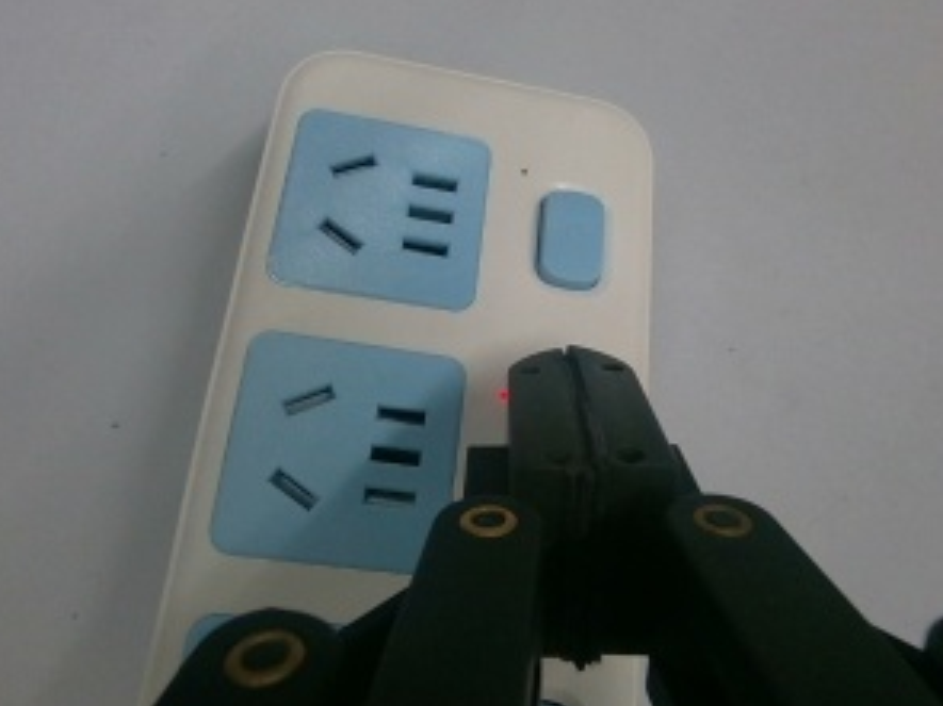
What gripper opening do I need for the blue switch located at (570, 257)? roughly 12 millimetres
